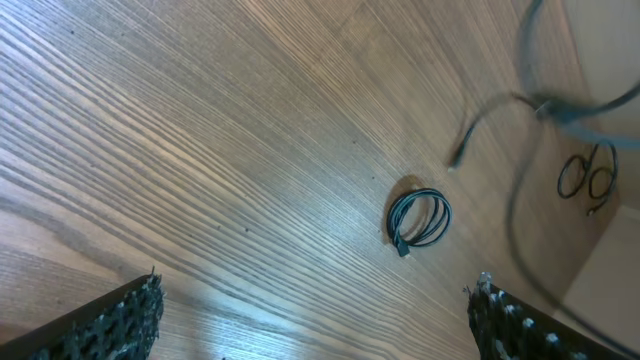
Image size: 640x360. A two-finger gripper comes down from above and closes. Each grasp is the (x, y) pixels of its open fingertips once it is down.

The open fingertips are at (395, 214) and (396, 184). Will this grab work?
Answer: No

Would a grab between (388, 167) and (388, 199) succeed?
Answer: No

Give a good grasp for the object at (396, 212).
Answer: [[414, 210], [416, 180]]

